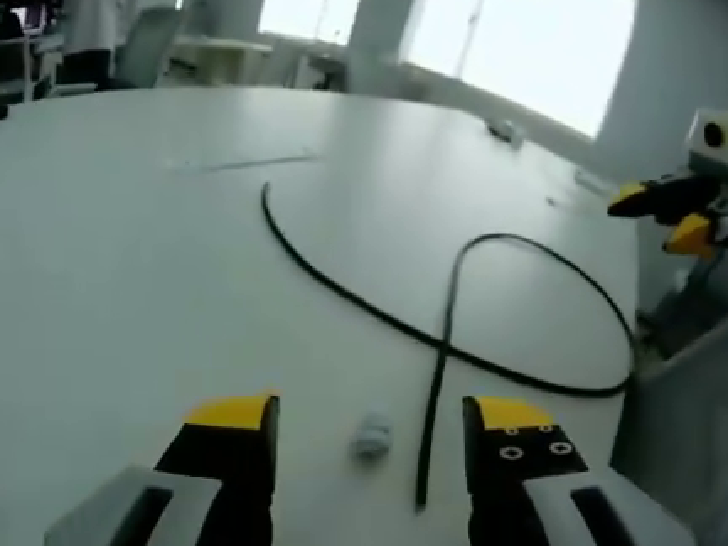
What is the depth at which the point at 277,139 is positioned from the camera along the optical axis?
62.4 cm

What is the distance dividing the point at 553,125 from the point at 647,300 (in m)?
1.336

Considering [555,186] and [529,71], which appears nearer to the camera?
[555,186]

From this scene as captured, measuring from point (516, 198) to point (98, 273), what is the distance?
761 mm

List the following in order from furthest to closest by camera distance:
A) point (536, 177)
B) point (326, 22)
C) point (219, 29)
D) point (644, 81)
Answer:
point (219, 29), point (326, 22), point (644, 81), point (536, 177)

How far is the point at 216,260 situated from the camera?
31.0 centimetres

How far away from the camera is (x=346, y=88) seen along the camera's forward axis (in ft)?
4.532

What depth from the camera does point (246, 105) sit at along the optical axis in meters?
0.803

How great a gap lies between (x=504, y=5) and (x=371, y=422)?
8.860 feet

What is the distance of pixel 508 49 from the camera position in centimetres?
196.9

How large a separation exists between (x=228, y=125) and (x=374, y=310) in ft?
1.762

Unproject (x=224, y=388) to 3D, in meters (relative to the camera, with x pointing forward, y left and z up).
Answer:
(0.212, 0.090, -0.077)

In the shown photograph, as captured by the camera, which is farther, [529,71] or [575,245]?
[529,71]

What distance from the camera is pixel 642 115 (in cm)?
151.8

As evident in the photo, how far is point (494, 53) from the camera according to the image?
2043 mm

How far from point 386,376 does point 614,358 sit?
28.5 cm

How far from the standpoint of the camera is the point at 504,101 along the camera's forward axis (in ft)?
6.980

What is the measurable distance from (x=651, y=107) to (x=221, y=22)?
514.5 centimetres

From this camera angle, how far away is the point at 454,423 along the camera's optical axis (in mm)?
235

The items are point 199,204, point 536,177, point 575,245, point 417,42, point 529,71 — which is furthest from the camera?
point 417,42

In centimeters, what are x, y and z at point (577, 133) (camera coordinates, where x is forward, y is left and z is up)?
(187.4, -137.9, 86.3)

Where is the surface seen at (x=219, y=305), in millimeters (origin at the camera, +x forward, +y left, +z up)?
(269, 115, -28)
